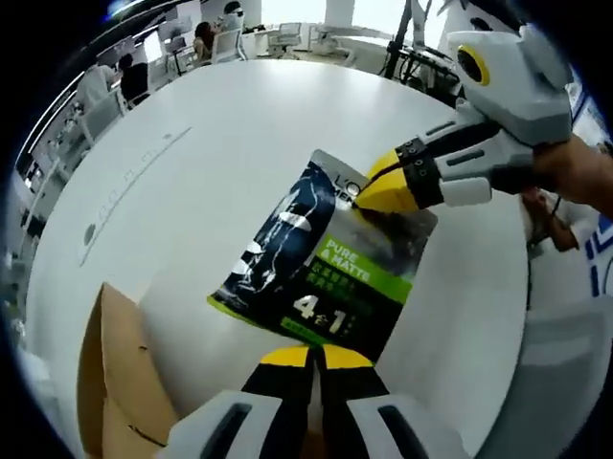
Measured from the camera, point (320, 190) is 148 millimeters away.
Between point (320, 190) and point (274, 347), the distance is 121 millimeters.
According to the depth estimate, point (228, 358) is 126 millimeters from the camera.
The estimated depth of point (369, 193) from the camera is 136 millimeters.
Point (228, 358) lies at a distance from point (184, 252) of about 102 millimeters.
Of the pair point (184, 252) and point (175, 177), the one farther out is point (175, 177).
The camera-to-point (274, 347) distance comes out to 132 millimeters.
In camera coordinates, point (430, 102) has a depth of 327 millimeters.
